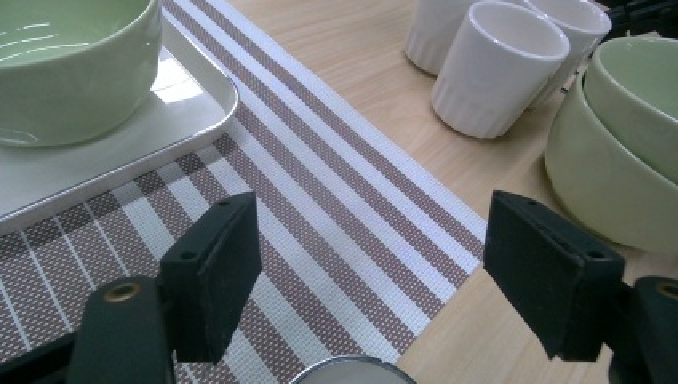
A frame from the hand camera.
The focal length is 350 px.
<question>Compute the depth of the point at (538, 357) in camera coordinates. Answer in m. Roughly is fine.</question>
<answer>0.16</answer>
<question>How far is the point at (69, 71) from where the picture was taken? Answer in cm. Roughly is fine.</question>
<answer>13</answer>
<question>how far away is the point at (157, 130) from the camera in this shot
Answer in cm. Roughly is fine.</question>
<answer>20</answer>
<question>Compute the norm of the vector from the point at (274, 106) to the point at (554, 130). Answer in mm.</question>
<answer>175</answer>
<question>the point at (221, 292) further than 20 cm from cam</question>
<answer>No.</answer>
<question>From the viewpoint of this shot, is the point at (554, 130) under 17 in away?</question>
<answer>Yes.</answer>
